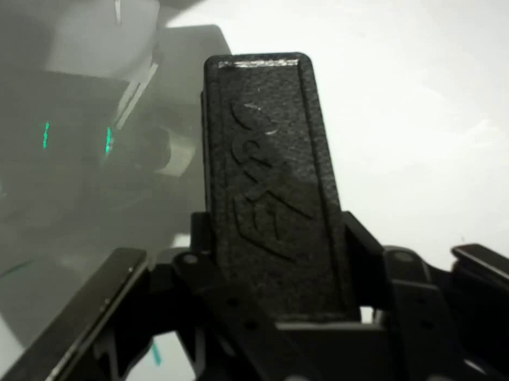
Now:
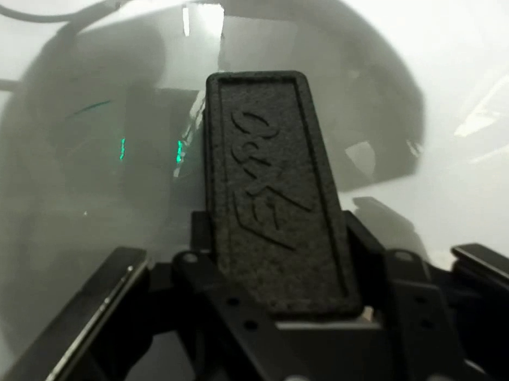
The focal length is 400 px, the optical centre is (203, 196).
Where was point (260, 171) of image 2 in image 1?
moved
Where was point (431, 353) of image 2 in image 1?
on the gripper
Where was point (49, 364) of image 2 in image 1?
on the gripper
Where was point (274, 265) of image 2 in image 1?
moved
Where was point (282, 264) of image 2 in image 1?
moved
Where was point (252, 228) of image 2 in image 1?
moved
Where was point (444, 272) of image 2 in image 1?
on the gripper
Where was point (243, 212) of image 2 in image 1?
moved
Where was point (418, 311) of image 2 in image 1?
on the gripper
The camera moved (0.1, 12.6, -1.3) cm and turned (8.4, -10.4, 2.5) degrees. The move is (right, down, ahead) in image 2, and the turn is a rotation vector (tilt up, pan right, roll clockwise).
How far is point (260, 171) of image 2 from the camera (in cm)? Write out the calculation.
Match in image 1: it moved, so can't triangulate
Depth ≈ 15.5 cm
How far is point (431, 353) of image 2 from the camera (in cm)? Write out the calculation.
Match in image 1: it moves with the camera, so can't triangulate
Depth ≈ 7.6 cm
